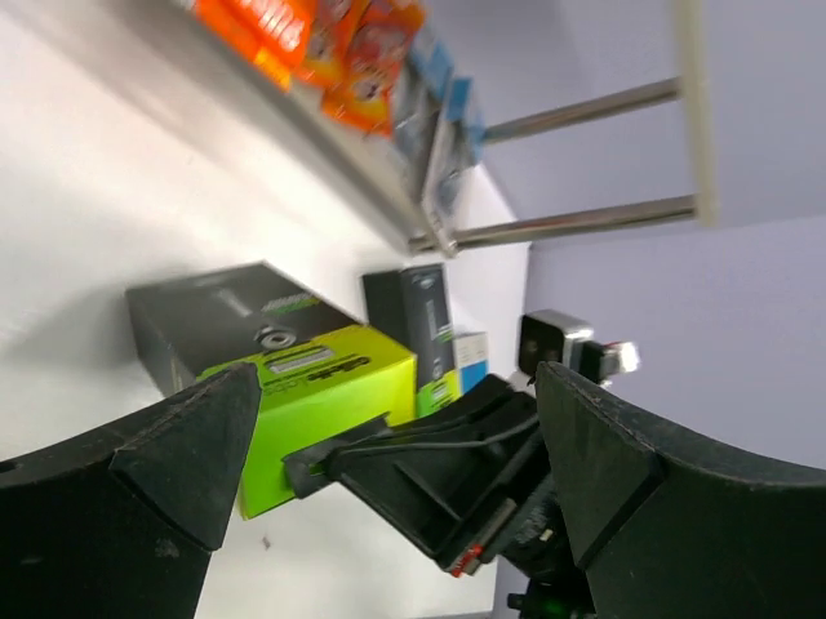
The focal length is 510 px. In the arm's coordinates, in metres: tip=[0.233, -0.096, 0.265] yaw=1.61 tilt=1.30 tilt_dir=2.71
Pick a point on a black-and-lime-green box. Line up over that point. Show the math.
Black-and-lime-green box: pixel (333, 374)
Going straight down, the gripper lands at: (21, 383)
Offset right in the image ≈ 0.058 m
Offset up in the image ≈ 0.002 m
Image right, in the arm's axes = (cos(yaw), sin(yaw)) = (cos(1.61), sin(1.61)) = (-0.039, 0.999)
Image up, in the arm's axes = (-sin(yaw), cos(yaw)) = (-0.999, -0.039)
Move = offset right × image right + offset up × image up = 0.058 × (-0.039, 0.999) + 0.002 × (-0.999, -0.039) = (-0.004, 0.058) m
Target = tip + move = (0.233, -0.096) + (-0.004, 0.058) = (0.229, -0.038) m
Distance to move = √((-0.004)² + 0.058²) = 0.058 m
Lined up before moving (within 0.02 m)? 0.058 ≥ 0.02, so no
